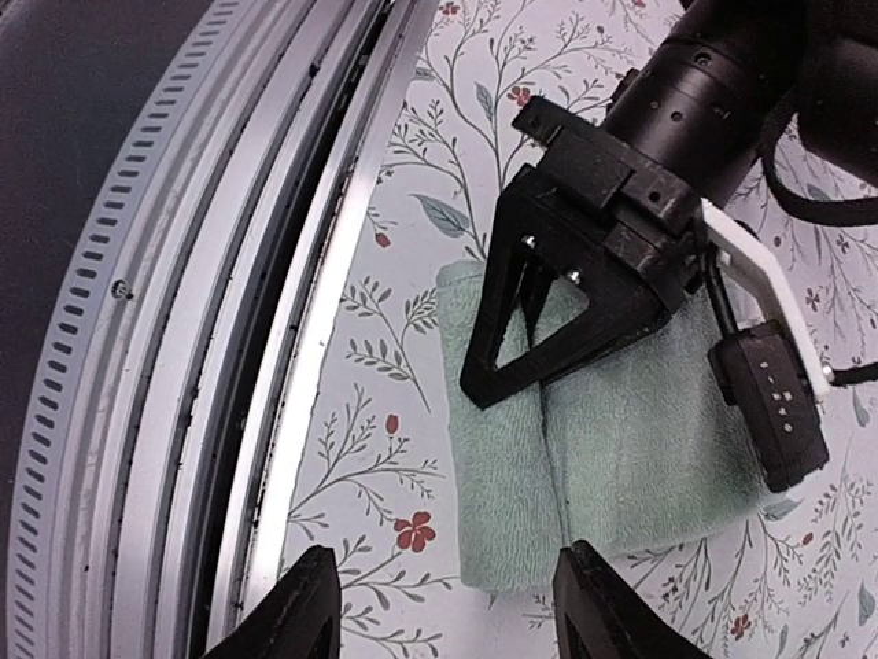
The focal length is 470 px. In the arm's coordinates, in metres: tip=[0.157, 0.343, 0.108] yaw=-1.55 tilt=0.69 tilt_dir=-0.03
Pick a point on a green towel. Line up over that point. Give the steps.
Green towel: at (626, 456)
Where the gripper would land: (437, 504)
Offset right in the image ≈ 0.080 m
Offset up in the image ≈ 0.017 m
Image right, in the arm's axes = (cos(yaw), sin(yaw)) = (cos(-1.55), sin(-1.55)) = (0.021, -1.000)
Image up, in the arm's axes = (-sin(yaw), cos(yaw)) = (1.000, 0.021)
Move = offset right * image right + offset up * image up = 0.080 * (0.021, -1.000) + 0.017 * (1.000, 0.021) = (0.019, -0.080) m
Goal = tip + move = (0.157, 0.343) + (0.019, -0.080) = (0.176, 0.263) m
Length of the move = sqrt(0.019^2 + (-0.080)^2) = 0.082 m
Lined up to begin with (within 0.02 m)? 0.082 >= 0.02, so no
